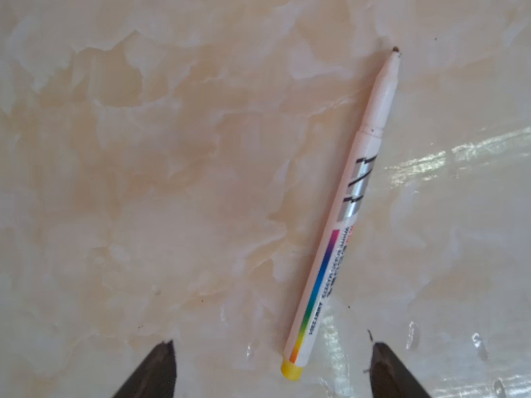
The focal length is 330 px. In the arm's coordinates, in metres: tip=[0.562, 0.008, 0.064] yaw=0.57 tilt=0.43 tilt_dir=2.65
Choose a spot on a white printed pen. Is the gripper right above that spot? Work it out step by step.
White printed pen: at (343, 214)
Going straight down, the gripper lands at: (294, 283)
Gap right in the picture ≈ 0.020 m
Gap up in the picture ≈ 0.031 m
Picture right, in the arm's axes = (cos(yaw), sin(yaw)) = (cos(0.57), sin(0.57)) = (0.842, 0.540)
Picture up, in the arm's axes = (-sin(yaw), cos(yaw)) = (-0.540, 0.842)
Move = gap right · picture right + gap up · picture up = 0.020 · (0.842, 0.540) + 0.031 · (-0.540, 0.842) = (0.000, 0.037) m
Goal = tip + move = (0.562, 0.008) + (0.000, 0.037) = (0.562, 0.045) m
Length of the move = √(0.000² + 0.037²) = 0.037 m
Lined up (within 0.02 m)? 0.037 ≥ 0.02, so no
